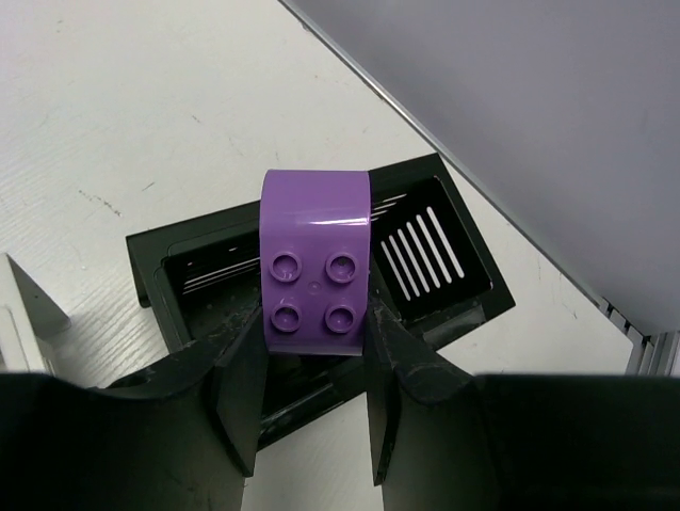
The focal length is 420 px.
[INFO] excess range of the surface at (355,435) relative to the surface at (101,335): 4.4 centimetres.
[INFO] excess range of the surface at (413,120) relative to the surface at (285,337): 34.7 centimetres.
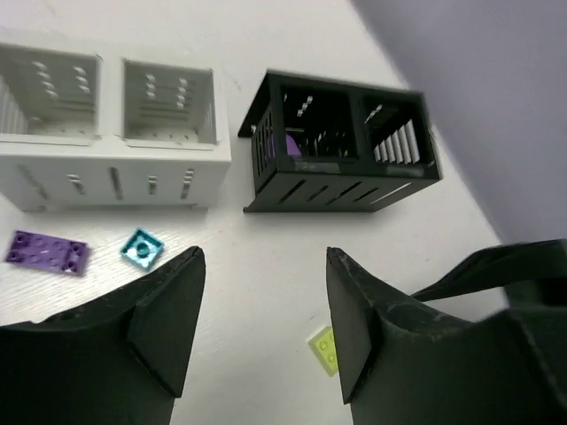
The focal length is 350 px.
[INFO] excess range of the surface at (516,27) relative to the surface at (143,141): 19.9 centimetres.
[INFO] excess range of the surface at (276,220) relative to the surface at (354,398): 30.6 centimetres.
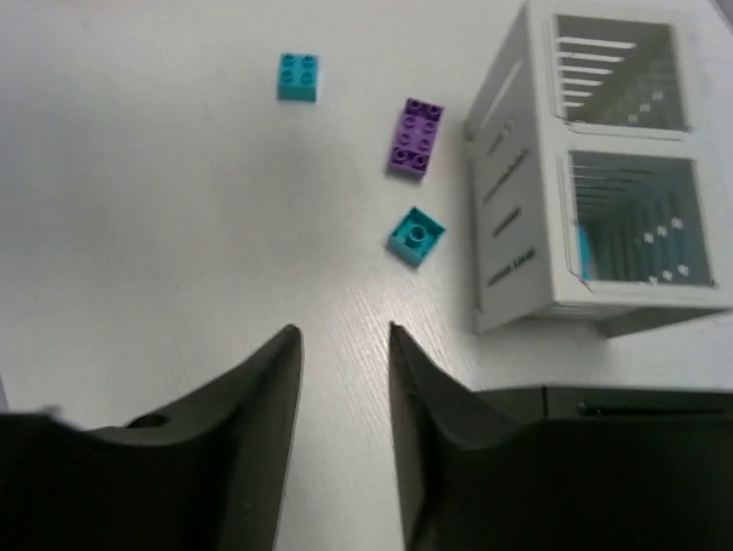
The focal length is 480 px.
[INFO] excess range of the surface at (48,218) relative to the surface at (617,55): 5.0 centimetres.
